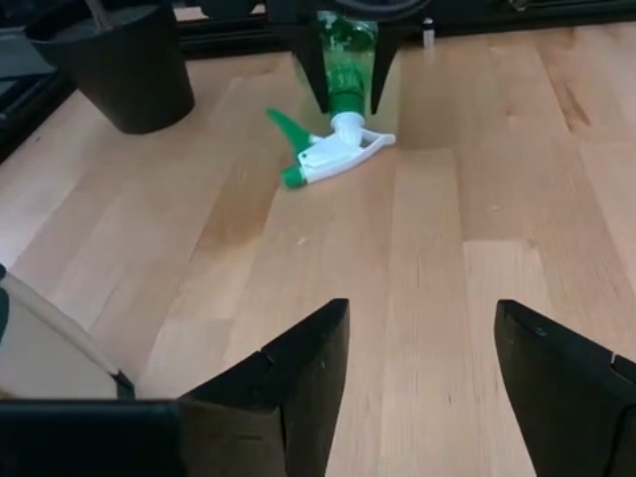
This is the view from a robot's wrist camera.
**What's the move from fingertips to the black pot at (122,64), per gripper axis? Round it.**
Looks like 9 inches left, 3 inches up and 11 inches forward.

